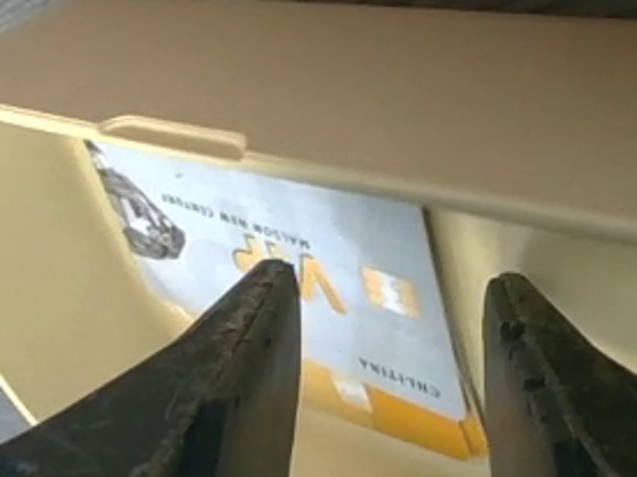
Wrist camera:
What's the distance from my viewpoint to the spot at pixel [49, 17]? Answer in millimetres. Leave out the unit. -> 160
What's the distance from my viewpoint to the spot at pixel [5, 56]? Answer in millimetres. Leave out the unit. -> 146
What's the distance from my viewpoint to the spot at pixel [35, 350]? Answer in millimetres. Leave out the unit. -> 193
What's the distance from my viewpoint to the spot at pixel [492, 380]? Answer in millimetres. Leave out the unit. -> 126
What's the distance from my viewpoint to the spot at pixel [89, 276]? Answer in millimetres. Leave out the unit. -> 199
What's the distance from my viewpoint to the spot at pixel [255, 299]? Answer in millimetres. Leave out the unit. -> 130
